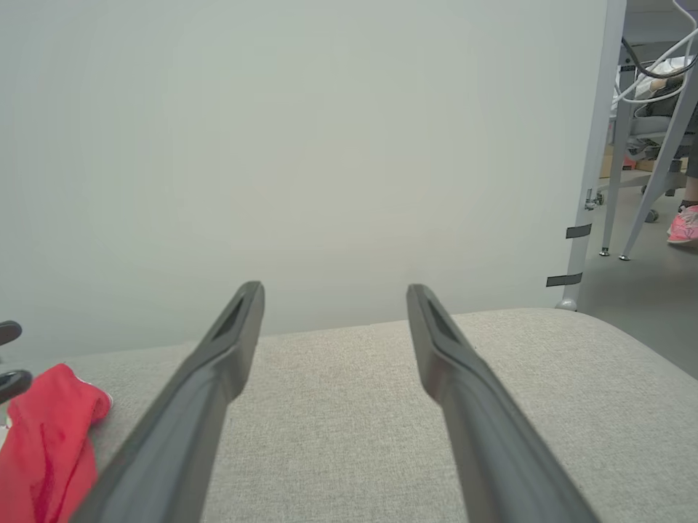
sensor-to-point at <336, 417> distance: 30.0cm
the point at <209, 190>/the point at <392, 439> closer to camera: the point at <392, 439>
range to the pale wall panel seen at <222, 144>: 55.2cm
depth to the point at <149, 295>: 64.4cm
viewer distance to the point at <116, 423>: 30.2cm
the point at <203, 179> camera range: 57.0cm
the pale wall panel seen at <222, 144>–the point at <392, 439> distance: 48.4cm
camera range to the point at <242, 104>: 53.2cm
